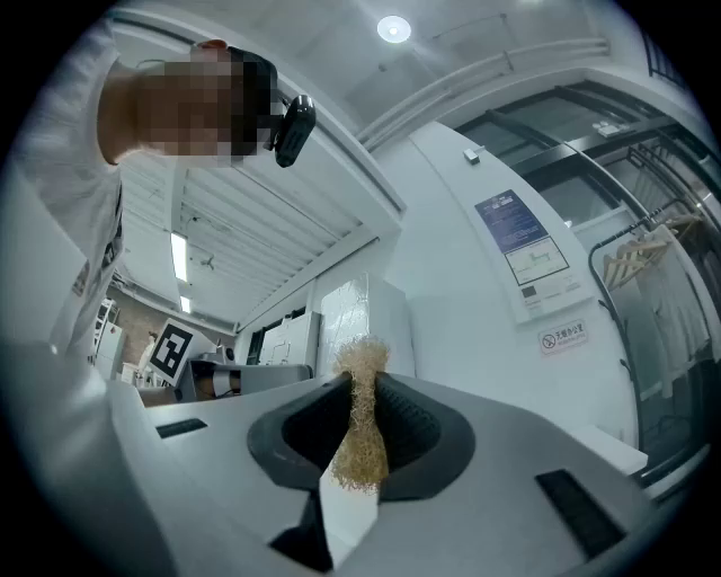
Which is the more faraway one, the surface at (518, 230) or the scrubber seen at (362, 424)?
The farther one is the surface at (518, 230).
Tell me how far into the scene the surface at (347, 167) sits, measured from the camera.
I'd say 105 centimeters.
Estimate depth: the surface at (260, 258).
214 centimeters from the camera.
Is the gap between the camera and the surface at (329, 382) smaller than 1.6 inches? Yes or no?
no
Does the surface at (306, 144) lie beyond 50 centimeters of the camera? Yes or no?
yes
